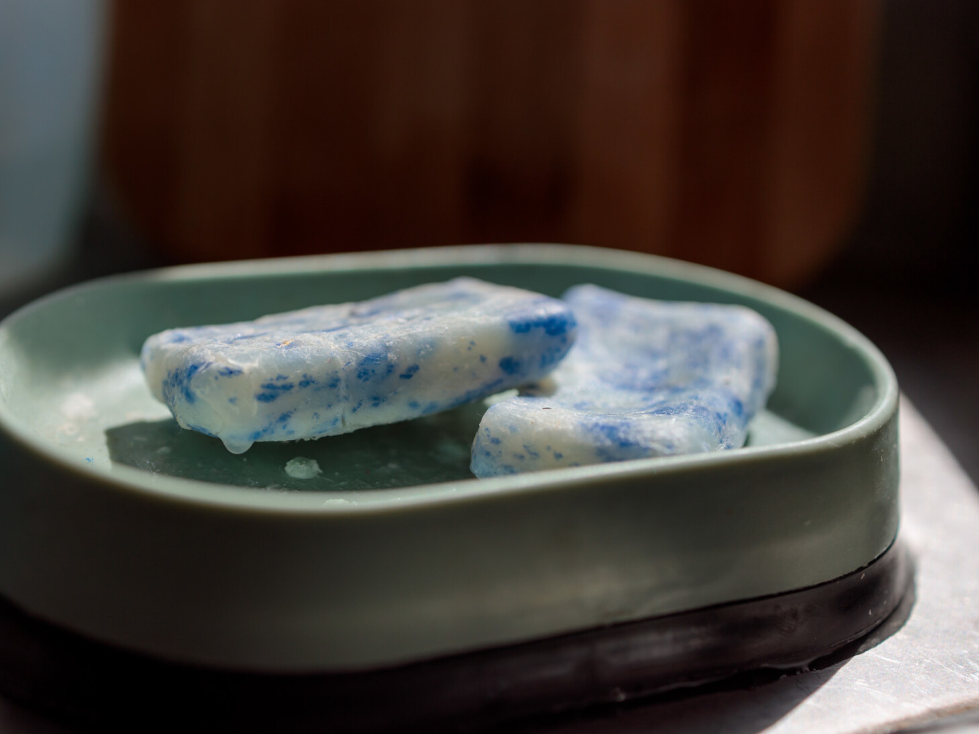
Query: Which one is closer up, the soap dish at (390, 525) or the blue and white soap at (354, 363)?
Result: the soap dish
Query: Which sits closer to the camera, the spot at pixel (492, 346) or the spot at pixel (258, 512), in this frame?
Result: the spot at pixel (258, 512)
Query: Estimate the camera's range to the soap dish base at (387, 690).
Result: 20.2 centimetres
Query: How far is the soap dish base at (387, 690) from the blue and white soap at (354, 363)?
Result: 5.4 centimetres
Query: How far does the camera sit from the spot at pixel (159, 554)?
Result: 19.8 centimetres
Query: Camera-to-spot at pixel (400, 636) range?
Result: 20.0 centimetres
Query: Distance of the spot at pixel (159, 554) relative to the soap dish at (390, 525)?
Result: 2.8 centimetres
